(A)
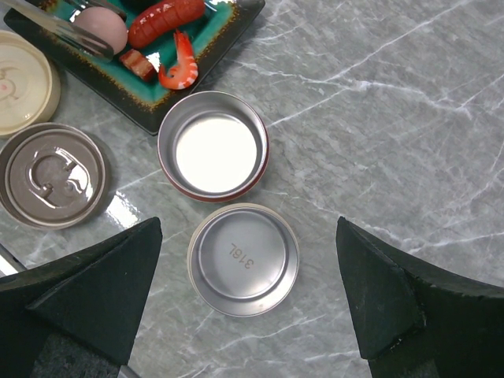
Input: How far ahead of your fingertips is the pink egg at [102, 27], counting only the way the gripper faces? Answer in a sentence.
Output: Measured along the approach axis, the fingertips are short of the pink egg at [102, 27] by 0.252 m.
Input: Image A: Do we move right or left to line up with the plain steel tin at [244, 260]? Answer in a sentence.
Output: To grasp the plain steel tin at [244, 260], the jaws have to slide left.
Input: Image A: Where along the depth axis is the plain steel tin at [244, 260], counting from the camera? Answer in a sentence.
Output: Relative to the camera, the plain steel tin at [244, 260] sits at a depth of 0.355 m.
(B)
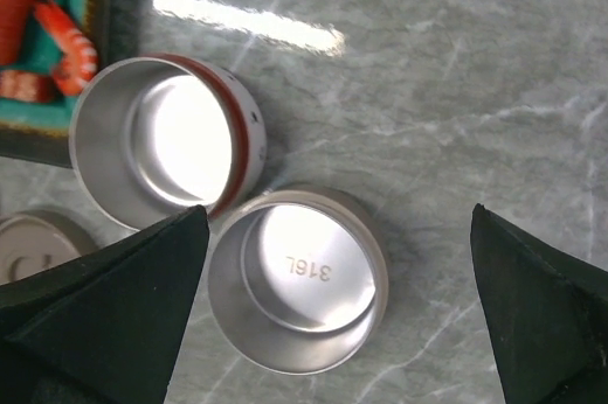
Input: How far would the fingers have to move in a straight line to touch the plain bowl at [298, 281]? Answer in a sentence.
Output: From the end effector fingertips to the plain bowl at [298, 281] it is 0.194 m.
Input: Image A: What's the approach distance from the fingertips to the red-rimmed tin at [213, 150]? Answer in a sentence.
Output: Projected onto the approach axis, the distance from the fingertips to the red-rimmed tin at [213, 150] comes to 0.181 m.
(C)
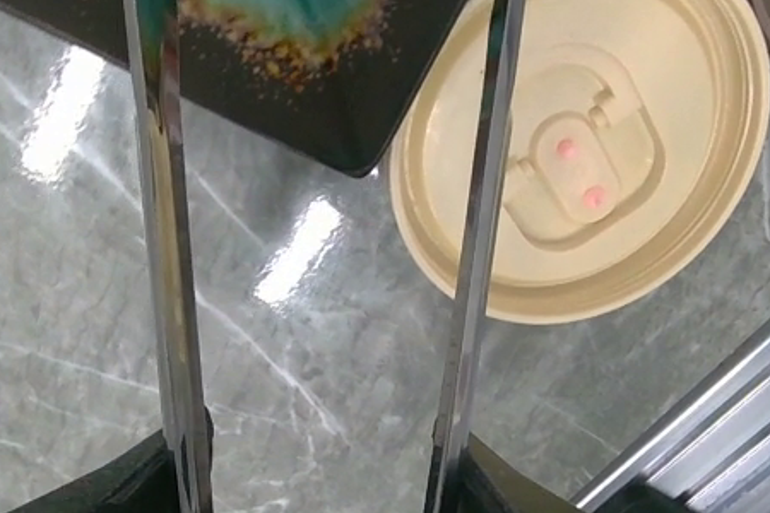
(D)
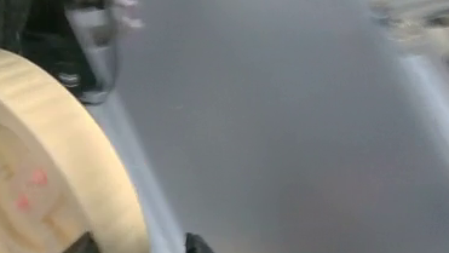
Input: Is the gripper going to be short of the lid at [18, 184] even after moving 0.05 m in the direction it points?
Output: nope
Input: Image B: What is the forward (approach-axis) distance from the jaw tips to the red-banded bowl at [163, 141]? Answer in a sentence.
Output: The approach-axis offset between the TCP and the red-banded bowl at [163, 141] is 0.143 m.
